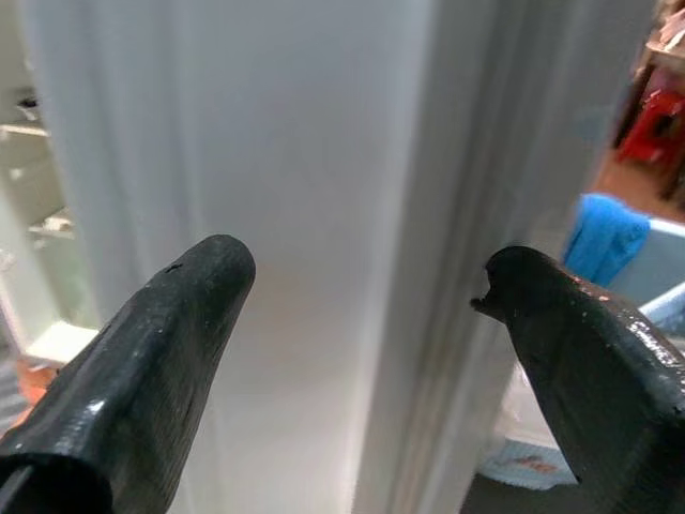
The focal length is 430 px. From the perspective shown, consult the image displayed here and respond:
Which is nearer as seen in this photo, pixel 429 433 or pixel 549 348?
pixel 549 348

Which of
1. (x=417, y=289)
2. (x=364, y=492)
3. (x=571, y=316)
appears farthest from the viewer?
(x=364, y=492)

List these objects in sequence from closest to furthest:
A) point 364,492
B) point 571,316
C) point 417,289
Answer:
point 571,316
point 417,289
point 364,492

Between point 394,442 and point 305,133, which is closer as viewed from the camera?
point 305,133

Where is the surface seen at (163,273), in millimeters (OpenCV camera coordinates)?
(-33, 4, 81)

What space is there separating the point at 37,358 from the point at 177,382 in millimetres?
920

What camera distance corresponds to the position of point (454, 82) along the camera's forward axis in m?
0.086

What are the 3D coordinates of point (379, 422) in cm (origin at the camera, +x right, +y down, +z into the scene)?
(1.3, 5.6, 14.2)

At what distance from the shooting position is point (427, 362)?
123mm

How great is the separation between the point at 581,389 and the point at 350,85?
0.071 m

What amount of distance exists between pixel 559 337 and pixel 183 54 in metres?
0.091

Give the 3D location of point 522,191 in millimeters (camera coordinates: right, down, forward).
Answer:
(40, -13, 95)

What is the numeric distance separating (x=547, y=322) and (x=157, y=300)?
6.9 centimetres

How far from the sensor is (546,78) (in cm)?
8.1

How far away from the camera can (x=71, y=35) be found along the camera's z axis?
8.8 cm

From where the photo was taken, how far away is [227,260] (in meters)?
0.091

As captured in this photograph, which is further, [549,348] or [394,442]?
[394,442]

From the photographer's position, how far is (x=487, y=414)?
13.6cm

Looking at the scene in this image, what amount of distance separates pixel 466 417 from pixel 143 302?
10.6 cm

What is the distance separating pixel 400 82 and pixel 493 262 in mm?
47

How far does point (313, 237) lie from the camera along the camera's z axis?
0.110 m

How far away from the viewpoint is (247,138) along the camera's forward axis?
0.321 feet

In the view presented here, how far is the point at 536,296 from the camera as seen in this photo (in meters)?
0.085
